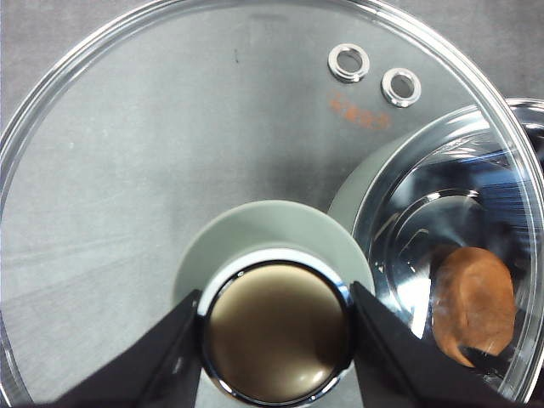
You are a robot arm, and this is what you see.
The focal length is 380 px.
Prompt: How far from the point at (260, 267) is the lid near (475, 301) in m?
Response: Best guess: 0.248 m.

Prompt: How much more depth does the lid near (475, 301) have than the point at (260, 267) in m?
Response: The gap is 0.187 m.

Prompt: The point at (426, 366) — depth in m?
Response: It's about 0.076 m away.

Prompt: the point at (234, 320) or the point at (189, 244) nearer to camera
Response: The point at (234, 320) is closer to the camera.

